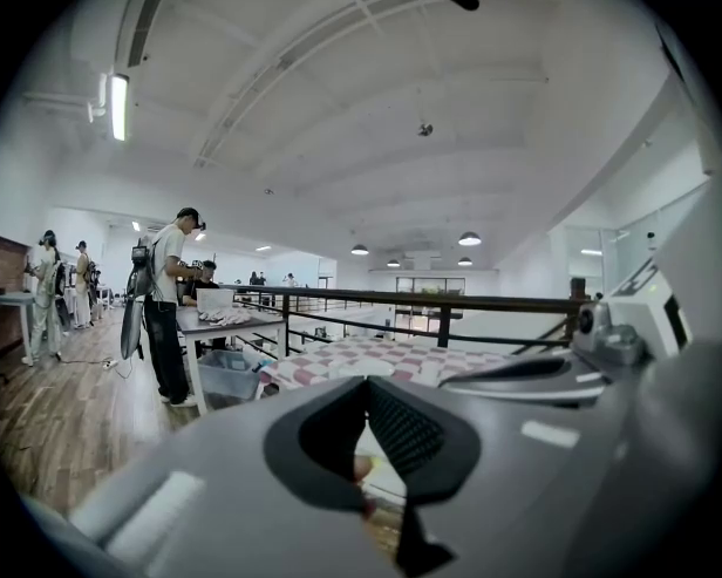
**Question:** Check which of pixel (431, 190) and pixel (212, 290) is farther from the camera. Answer in a sentence.
**Answer:** Of pixel (431, 190) and pixel (212, 290), the one farther from the camera is pixel (431, 190).

**Question:** Check which of pixel (470, 222) and pixel (311, 403) is farther from the camera. Answer in a sentence.
**Answer:** Of pixel (470, 222) and pixel (311, 403), the one farther from the camera is pixel (470, 222).

**Question:** Check which of pixel (400, 124) and pixel (256, 176) is farther from the camera. Answer in a sentence.
**Answer:** Of pixel (400, 124) and pixel (256, 176), the one farther from the camera is pixel (256, 176).

**Question:** Estimate depth: pixel (494, 204). [m] Answer in a sentence.
**Answer:** Looking through the camera, pixel (494, 204) is about 3.60 metres away.

**Question:** How far do you reckon pixel (256, 176) is from pixel (400, 124), in m? Answer in a sentence.
**Answer:** The distance separating pixel (256, 176) and pixel (400, 124) is roughly 3.17 metres.

**Question:** Length of the straight line joining pixel (494, 204) and pixel (212, 290), in m? Answer in a sentence.
**Answer:** The estimated distance from pixel (212, 290) to pixel (494, 204) is 5.67 metres.

**Question:** Work out how far pixel (470, 222) is from pixel (311, 403). [m] Answer in a sentence.
**Answer:** The Euclidean distance from pixel (470, 222) to pixel (311, 403) measures 5.94 metres.

